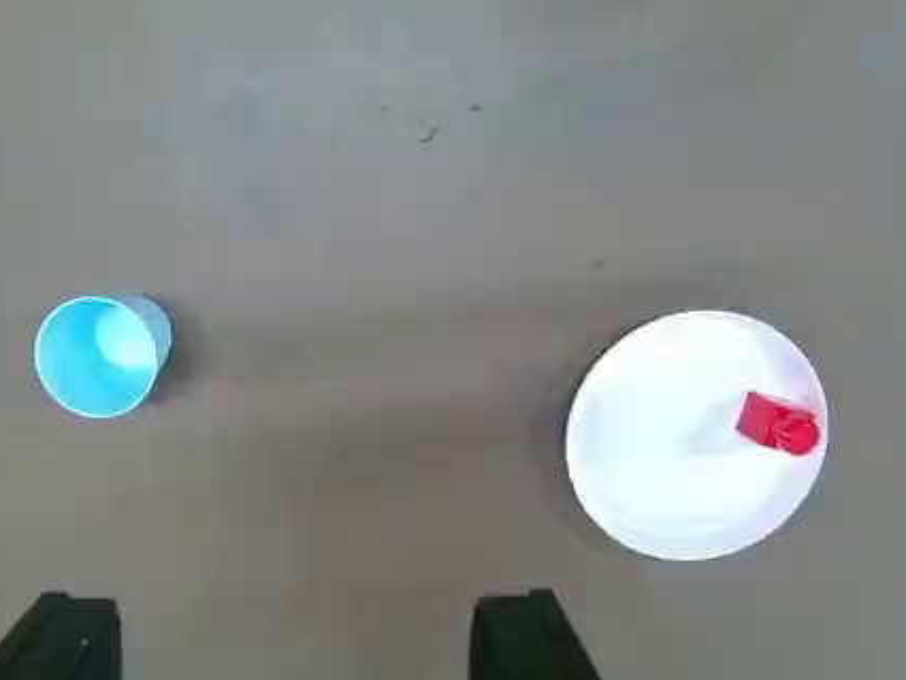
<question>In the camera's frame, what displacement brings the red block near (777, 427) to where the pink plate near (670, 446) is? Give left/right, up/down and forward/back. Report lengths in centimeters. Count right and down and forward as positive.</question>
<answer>(-6.9, 1.5, 1.5)</answer>
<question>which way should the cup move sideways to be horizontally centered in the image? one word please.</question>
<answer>right</answer>
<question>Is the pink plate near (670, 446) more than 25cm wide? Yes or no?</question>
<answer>no</answer>
